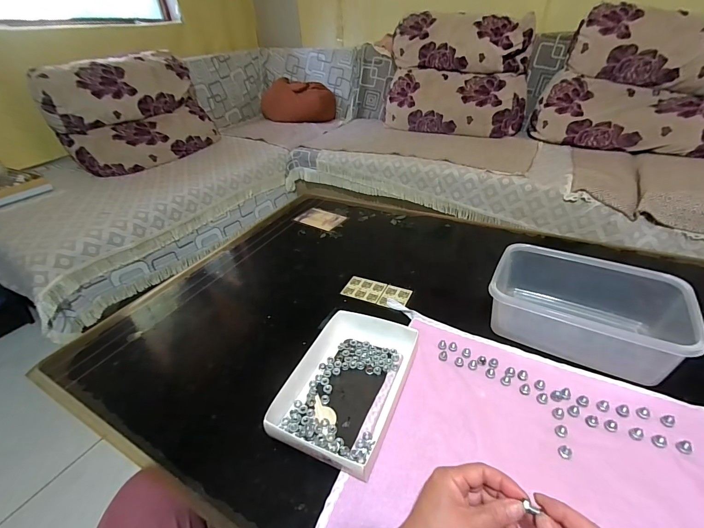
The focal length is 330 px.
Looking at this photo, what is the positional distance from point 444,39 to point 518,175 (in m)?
0.793

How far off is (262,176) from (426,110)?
83.1 centimetres

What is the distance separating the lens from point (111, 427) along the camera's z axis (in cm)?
41.9

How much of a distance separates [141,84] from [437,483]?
1.591 metres

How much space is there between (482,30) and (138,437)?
1.778 m

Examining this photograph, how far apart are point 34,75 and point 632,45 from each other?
2092mm

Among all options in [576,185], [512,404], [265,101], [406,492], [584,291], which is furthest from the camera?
[265,101]

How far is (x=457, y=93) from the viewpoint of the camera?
4.957ft

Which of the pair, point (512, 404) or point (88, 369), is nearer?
point (512, 404)

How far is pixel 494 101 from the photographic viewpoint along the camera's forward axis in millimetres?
1469

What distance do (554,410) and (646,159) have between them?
1318mm

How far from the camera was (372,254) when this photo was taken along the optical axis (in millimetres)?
732

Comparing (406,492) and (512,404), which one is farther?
(512,404)

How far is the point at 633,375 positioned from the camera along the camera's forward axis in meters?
0.432

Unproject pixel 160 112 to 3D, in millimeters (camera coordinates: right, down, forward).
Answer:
(-777, -614, 1340)

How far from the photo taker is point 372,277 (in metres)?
0.660

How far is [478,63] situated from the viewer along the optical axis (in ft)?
4.818

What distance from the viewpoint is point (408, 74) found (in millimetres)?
1608

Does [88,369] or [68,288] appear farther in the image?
[68,288]

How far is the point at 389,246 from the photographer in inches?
29.62

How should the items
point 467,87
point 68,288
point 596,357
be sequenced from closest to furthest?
point 596,357 < point 68,288 < point 467,87

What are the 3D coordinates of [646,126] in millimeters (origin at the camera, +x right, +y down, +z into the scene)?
(1097, -514, 1232)

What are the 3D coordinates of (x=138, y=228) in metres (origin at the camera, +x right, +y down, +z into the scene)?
(-0.637, -0.107, 0.986)
